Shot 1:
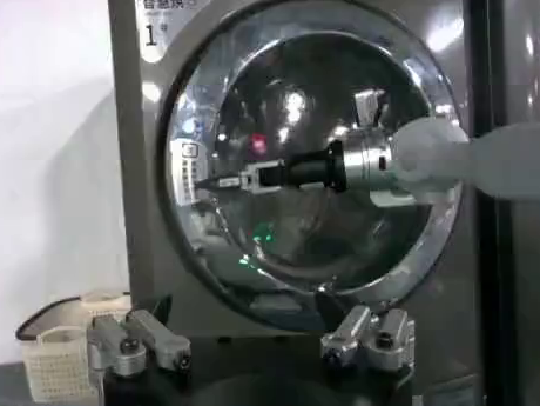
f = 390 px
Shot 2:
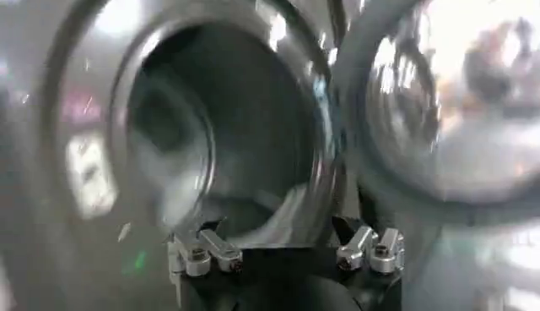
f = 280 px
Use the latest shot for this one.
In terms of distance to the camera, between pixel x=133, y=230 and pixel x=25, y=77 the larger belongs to pixel x=133, y=230.
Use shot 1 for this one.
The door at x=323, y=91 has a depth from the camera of 69.7 cm.
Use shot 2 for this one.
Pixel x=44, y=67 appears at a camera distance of 28.5 cm.
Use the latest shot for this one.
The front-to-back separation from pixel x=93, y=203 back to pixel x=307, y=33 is 29.1 cm.
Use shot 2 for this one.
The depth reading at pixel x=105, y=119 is 32.5 cm.
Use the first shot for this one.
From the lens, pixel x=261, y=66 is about 64.8 cm away.
